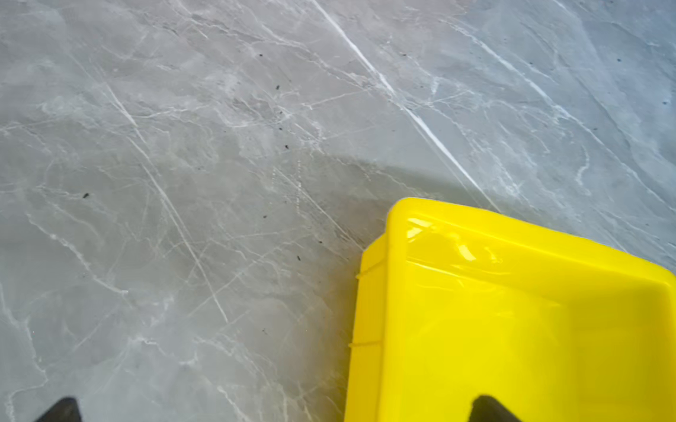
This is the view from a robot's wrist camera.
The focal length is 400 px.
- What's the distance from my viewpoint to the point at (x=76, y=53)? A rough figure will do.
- About 278 millimeters
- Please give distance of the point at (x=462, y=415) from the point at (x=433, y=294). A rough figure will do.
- About 72 millimeters
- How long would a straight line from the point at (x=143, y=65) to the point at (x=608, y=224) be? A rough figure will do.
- About 400 millimeters
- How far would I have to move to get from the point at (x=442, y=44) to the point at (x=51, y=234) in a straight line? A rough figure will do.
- About 359 millimeters
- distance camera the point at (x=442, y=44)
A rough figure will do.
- About 389 millimeters
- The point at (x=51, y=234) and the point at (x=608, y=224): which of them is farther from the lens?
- The point at (x=608, y=224)
